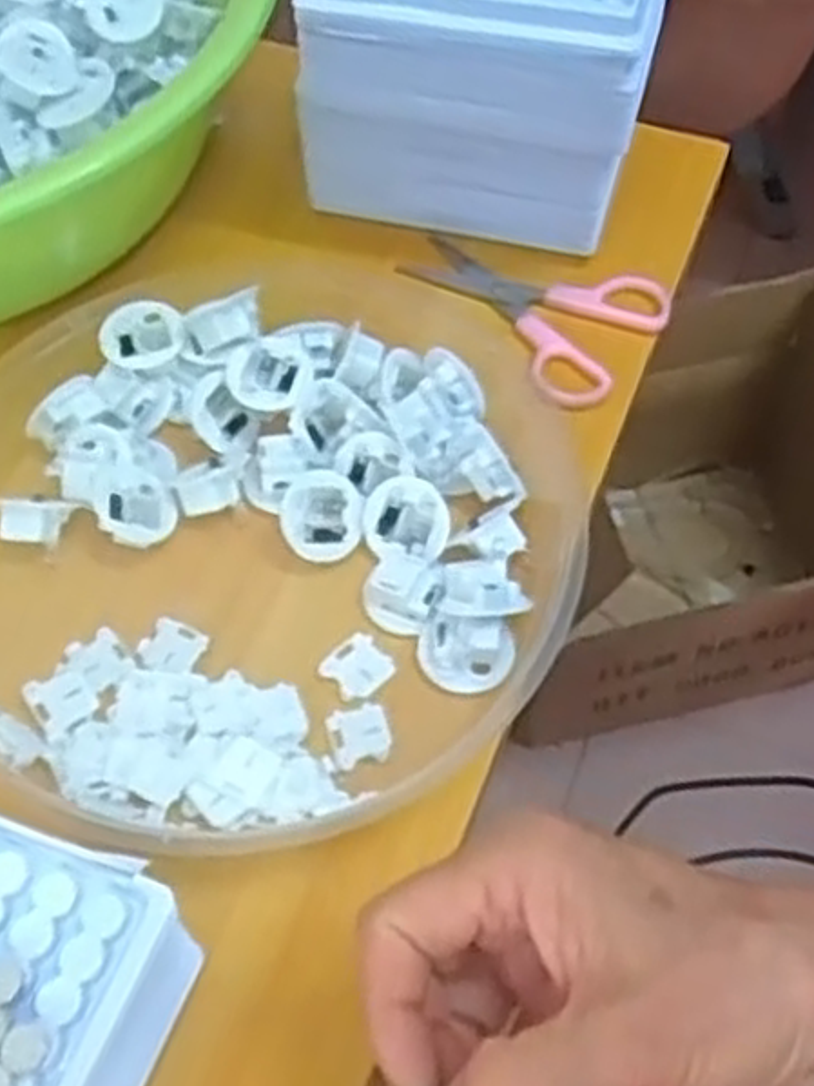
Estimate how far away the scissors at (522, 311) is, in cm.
53.6
